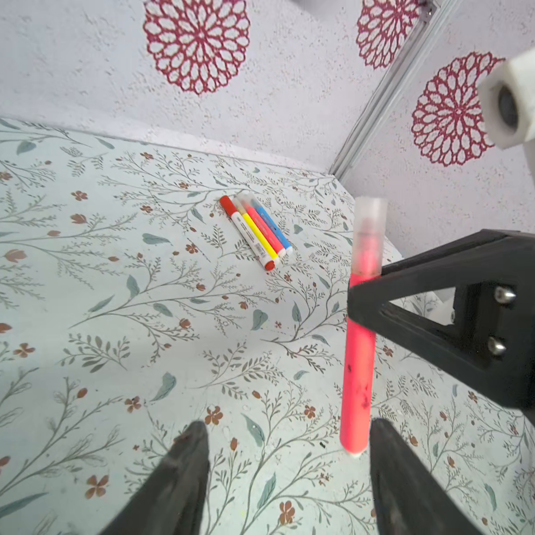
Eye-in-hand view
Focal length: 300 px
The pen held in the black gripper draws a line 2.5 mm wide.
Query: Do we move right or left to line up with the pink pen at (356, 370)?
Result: Right.
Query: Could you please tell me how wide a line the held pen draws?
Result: The held pen draws a line 2.5 mm wide.
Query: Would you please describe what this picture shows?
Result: A black gripper holds a bright pink pen upright above a surface with a floral print, while a group of colorful pens lies farther back near a white wall.
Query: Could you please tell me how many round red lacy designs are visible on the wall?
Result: Three designs
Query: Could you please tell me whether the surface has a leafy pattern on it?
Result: Yes, it does
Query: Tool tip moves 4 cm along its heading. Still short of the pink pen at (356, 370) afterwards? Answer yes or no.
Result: Yes.
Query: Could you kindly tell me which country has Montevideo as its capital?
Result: Uruguay
